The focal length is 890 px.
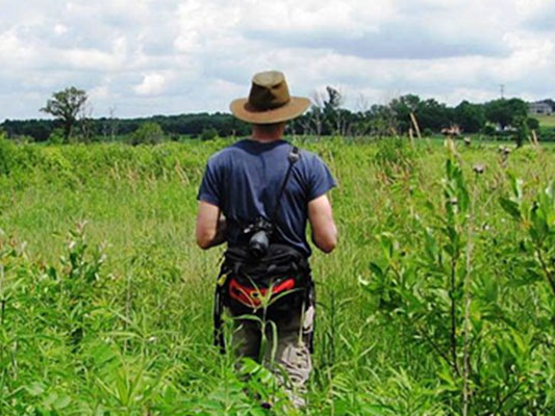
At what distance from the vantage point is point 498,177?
5.68 meters

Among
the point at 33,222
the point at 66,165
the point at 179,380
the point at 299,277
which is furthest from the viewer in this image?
the point at 66,165

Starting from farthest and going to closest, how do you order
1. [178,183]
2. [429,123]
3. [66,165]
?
1. [66,165]
2. [178,183]
3. [429,123]

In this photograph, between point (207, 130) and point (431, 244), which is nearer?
point (431, 244)

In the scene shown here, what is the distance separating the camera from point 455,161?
3.14 m

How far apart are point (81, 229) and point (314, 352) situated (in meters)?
1.62

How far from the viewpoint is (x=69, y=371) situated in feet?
9.30

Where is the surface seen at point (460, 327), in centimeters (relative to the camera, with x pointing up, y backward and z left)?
(-46, -338, -70)

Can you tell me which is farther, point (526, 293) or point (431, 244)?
point (526, 293)

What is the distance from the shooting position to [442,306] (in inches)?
132

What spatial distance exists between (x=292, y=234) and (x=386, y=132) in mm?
11629

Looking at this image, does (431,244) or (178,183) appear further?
(178,183)

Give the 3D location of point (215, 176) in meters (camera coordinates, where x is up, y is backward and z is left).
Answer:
(0.16, -4.45, 0.31)

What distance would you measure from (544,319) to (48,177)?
16235mm

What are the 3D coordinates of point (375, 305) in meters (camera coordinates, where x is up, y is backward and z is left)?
(-0.39, -3.57, -0.39)

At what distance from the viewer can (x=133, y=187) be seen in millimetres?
14700

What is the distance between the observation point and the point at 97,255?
545 centimetres

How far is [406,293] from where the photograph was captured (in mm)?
3333

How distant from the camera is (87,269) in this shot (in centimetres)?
537

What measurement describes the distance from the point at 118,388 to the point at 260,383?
28.1 inches

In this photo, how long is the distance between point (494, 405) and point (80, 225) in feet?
9.52

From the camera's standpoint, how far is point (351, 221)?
30.2 ft

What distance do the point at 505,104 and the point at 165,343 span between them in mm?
5418
